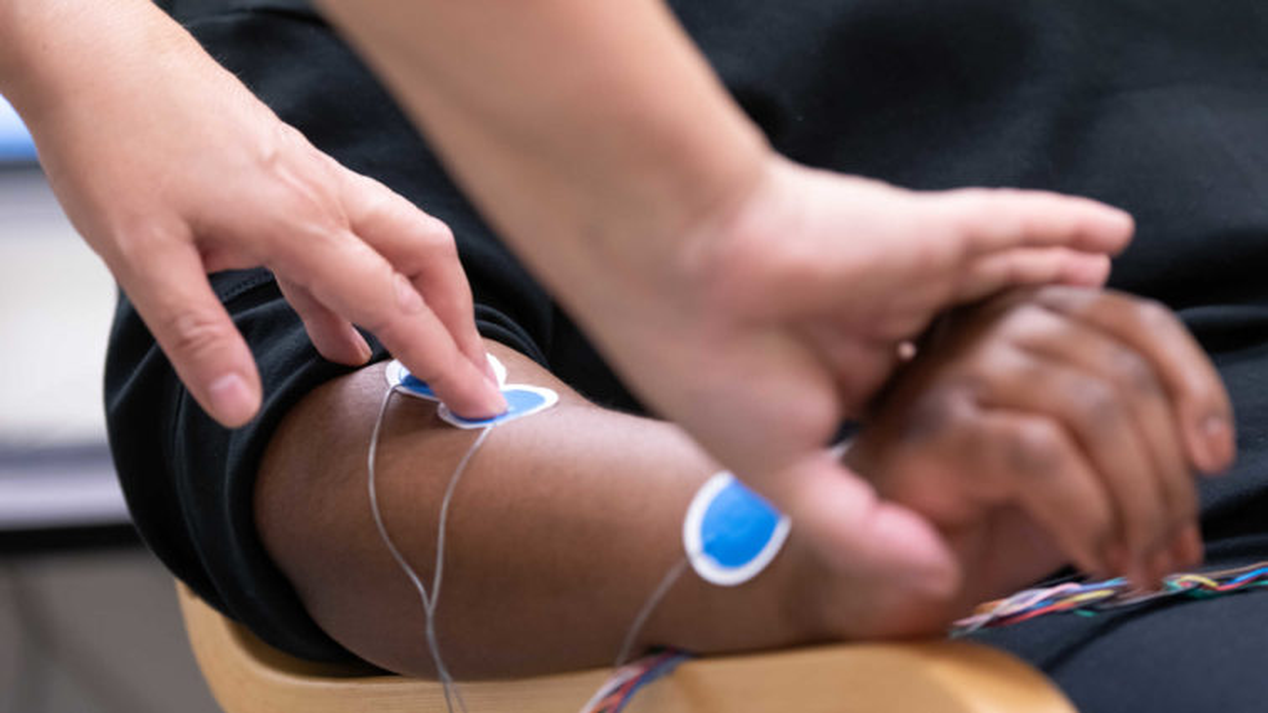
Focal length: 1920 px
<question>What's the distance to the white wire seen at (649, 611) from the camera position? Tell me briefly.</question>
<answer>Roughly 22 inches from the viewpoint.</answer>
